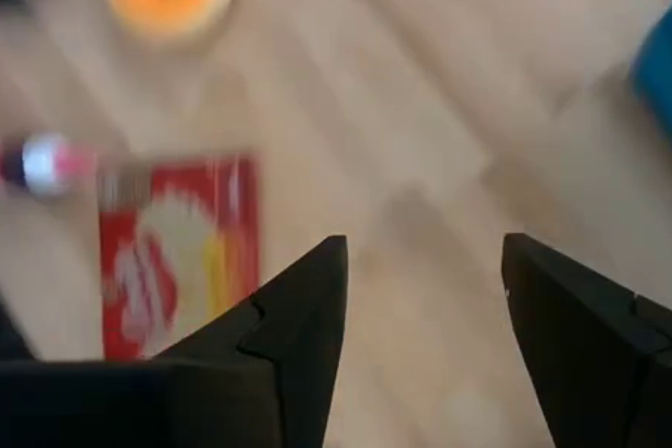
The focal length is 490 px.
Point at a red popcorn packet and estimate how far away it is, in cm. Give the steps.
Location: (178, 205)
Edges: (102, 260), (257, 254)
Span in the image = √((257 − 102)² + (260 − 254)²) = 155 px
Actual span ≈ 9.8 cm
Depth = focal length × actual span / span in the image = 490 × 9.8 / 155 = 31.0 cm
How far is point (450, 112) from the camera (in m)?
0.284
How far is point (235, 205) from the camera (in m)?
0.288
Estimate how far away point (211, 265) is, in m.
0.288
